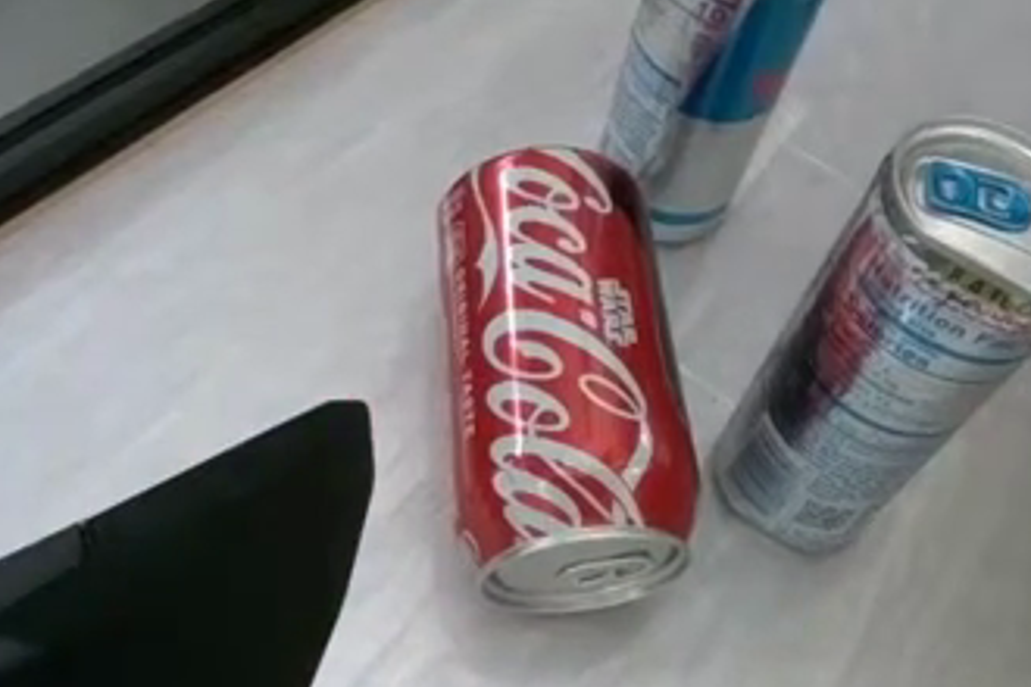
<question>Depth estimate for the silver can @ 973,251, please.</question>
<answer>8.4 inches</answer>
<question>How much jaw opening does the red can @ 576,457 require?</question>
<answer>2.3 inches</answer>
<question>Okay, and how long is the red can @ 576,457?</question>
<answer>5.0 inches</answer>
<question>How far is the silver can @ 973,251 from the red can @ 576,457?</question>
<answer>4.0 inches</answer>
